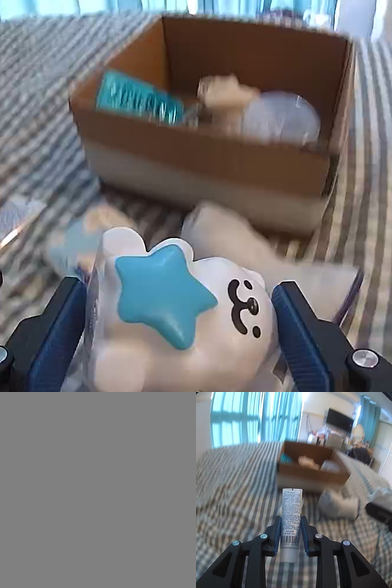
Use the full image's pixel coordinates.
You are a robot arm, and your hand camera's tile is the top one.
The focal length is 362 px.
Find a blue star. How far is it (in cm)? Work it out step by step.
Position in the image: (165, 291)
Edge pixels: (114, 264), (204, 311)
Size in the image = sqrt((204 - 114)**2 + (311 - 264)**2) = 102 px
True size ~ 2.6 cm
Distance from the camera = focal length * true size / size in the image = 362 * 2.6 / 102 = 9.2 cm
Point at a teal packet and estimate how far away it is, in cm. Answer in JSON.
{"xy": [137, 97], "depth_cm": 34.1}
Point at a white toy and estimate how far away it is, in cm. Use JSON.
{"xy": [181, 331], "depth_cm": 7.9}
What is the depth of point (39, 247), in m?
0.312
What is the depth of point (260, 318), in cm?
9.4
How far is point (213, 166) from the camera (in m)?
0.264
